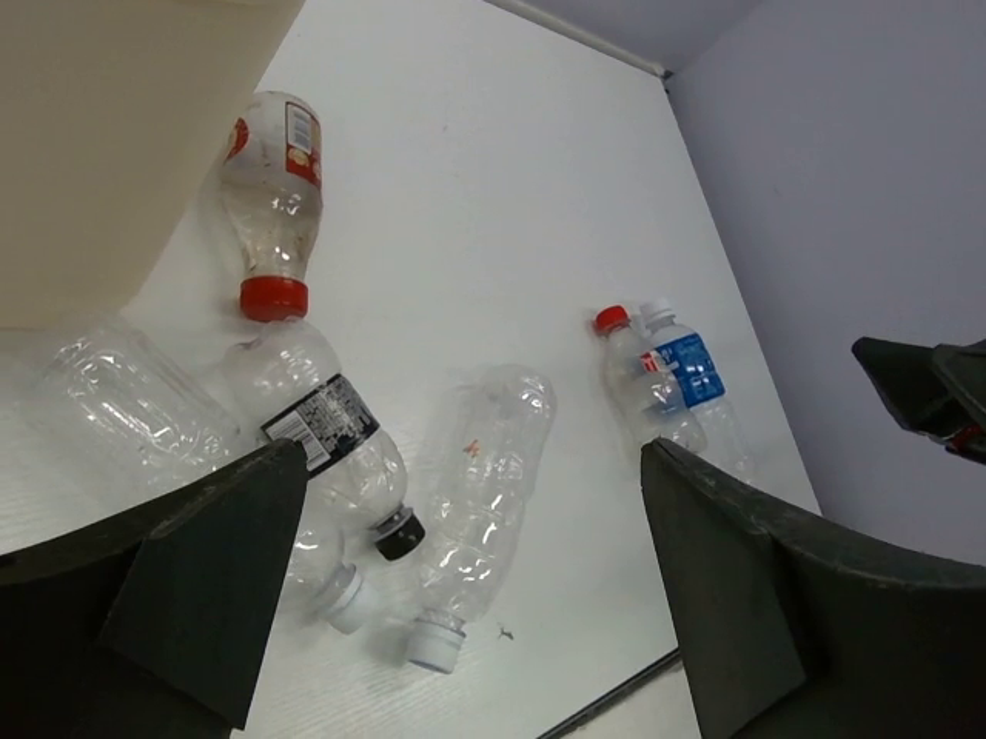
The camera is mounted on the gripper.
Suppose the camera sits at the origin with axes x right, y down, z forward. Where, in mm, is the bottle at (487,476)?
Answer: (-7, 71, 438)
With axes x right, y down, z forward, give the vector in mm that goes from the camera to the black label.
Answer: (-93, 23, 336)
